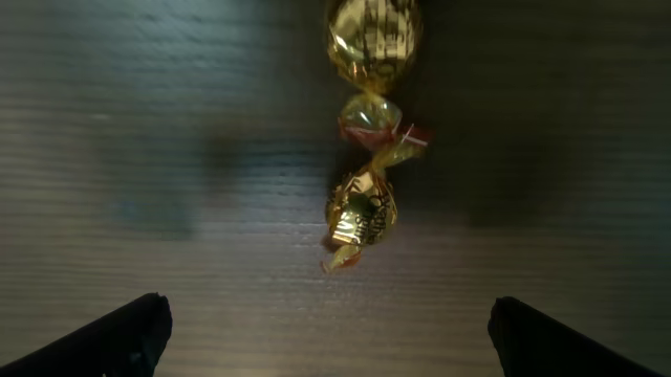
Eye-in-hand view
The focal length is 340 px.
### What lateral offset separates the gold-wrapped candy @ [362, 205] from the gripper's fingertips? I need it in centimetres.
right by 0.8 cm

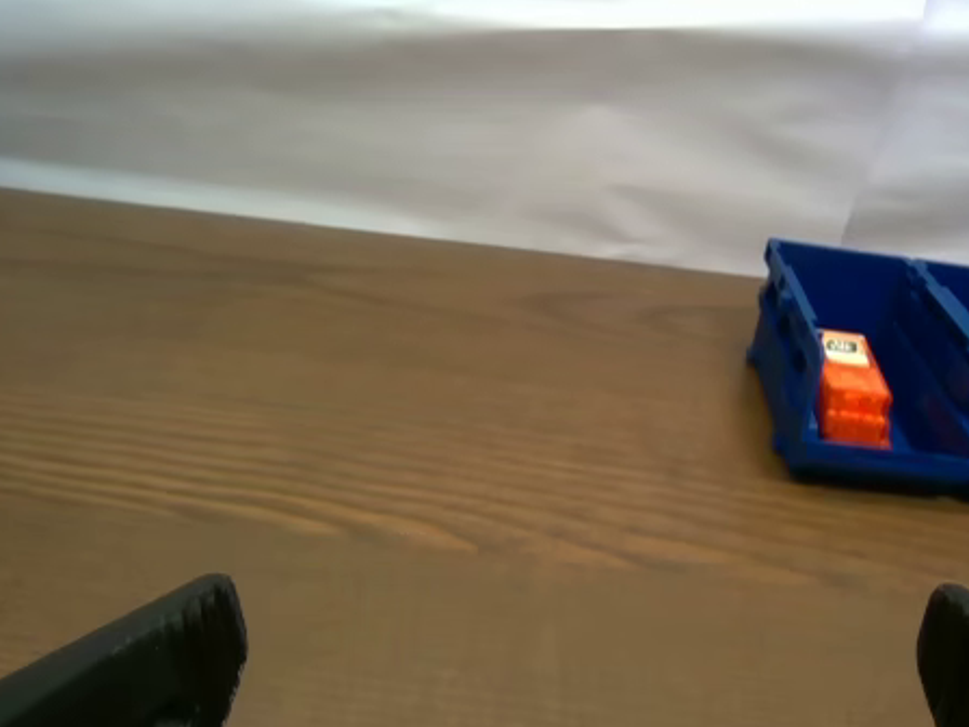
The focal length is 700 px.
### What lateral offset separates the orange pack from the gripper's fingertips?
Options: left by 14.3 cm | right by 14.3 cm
right by 14.3 cm

